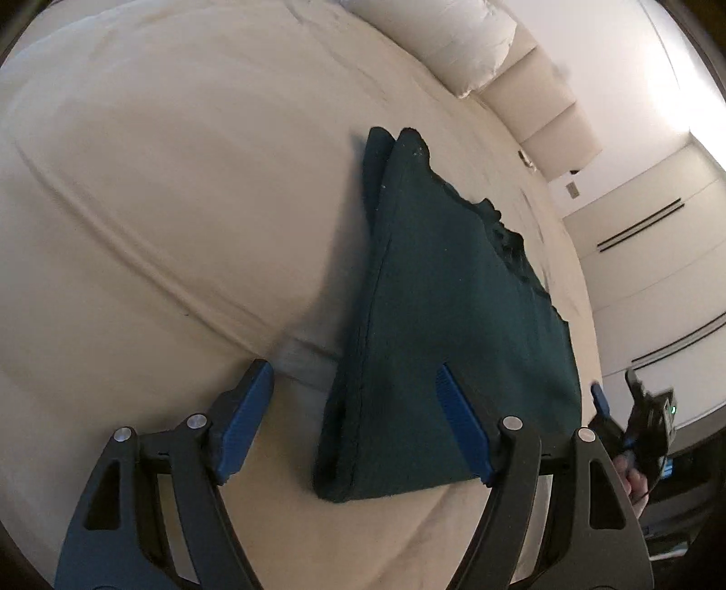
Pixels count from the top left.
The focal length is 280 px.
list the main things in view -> bed, dark green cloth, pillow, padded headboard, white cabinets, hand with a second gripper
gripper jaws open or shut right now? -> open
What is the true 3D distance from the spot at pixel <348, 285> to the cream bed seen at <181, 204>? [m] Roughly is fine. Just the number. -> 0.09
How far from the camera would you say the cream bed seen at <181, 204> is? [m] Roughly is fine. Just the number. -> 0.10
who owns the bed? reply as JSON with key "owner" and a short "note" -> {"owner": null, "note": "can't tell from the photo"}
